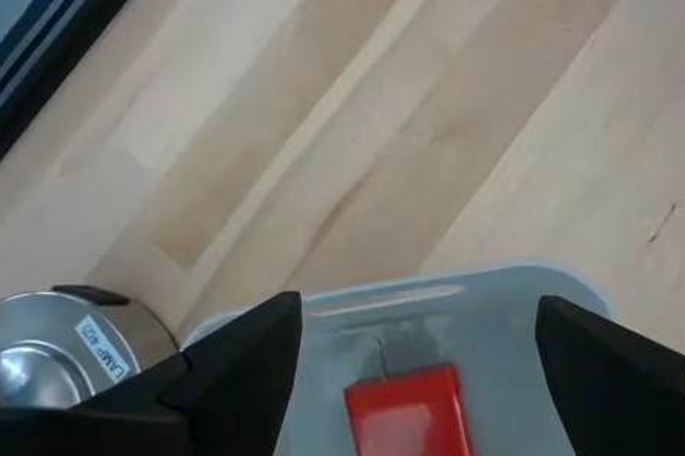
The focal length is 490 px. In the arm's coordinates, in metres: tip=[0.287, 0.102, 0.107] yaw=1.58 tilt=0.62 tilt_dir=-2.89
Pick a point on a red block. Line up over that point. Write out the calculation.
Red block: at (403, 429)
Going straight down, the gripper lands at: (440, 334)
Gap right in the picture ≈ -0.013 m
Gap up in the picture ≈ -0.036 m
Picture right, in the arm's axes = (cos(yaw), sin(yaw)) = (cos(1.58), sin(1.58)) = (-0.009, 1.000)
Picture up, in the arm's axes = (-sin(yaw), cos(yaw)) = (-1.000, -0.009)
Move = gap right × picture right + gap up × picture up = -0.013 × (-0.009, 1.000) + (-0.036) × (-1.000, -0.009) = (0.036, -0.013) m
Goal = tip + move = (0.287, 0.102) + (0.036, -0.013) = (0.323, 0.089) m
Length of the move = √(0.036² + (-0.013)²) = 0.038 m
Lined up before the move (within 0.02 m)? 0.038 ≥ 0.02, so no
